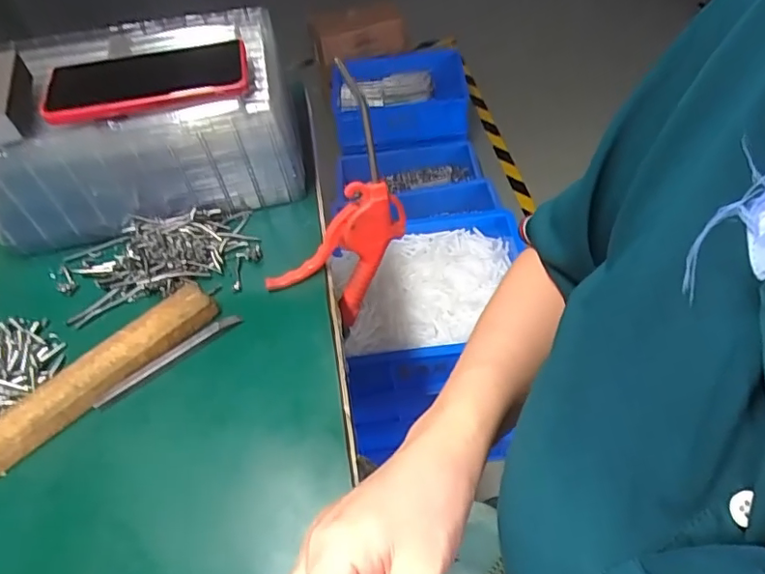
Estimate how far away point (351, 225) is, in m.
0.421
